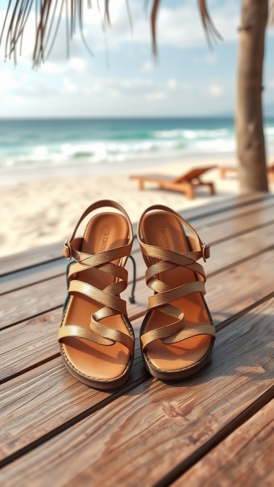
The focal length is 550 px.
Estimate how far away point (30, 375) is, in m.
0.64
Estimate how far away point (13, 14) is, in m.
0.88
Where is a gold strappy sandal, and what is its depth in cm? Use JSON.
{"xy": [99, 302], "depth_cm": 66.3}
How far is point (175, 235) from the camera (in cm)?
77.5
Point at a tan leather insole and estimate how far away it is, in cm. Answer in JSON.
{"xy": [84, 307], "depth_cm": 70.4}
